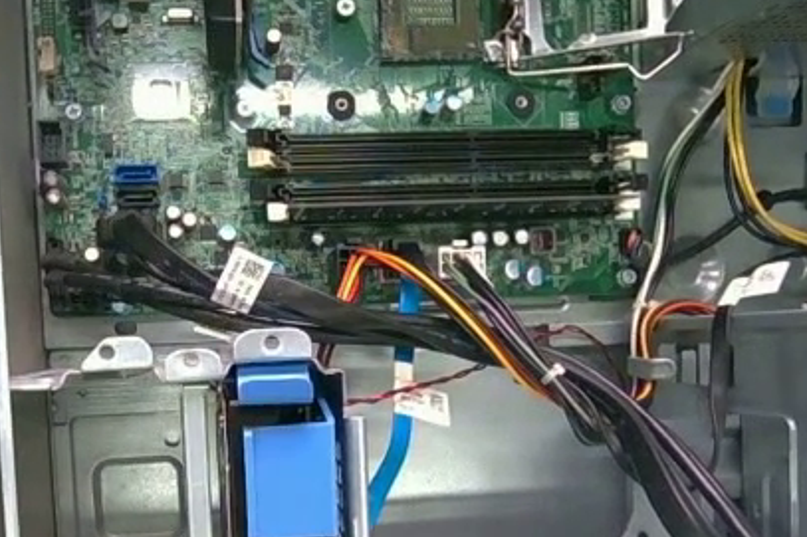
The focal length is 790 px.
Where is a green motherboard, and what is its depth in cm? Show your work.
Location: (371, 0)
Edges: (36, 95), (633, 95)
Size in the image = 633 - 36 = 597 px
Real size ≈ 24.4 cm
Distance from the camera = focal length * real size / size in the image = 790 * 24.4 / 597 = 32.3 cm
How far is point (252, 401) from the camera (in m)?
0.173
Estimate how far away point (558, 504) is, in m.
0.351
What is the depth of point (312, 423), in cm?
18.0
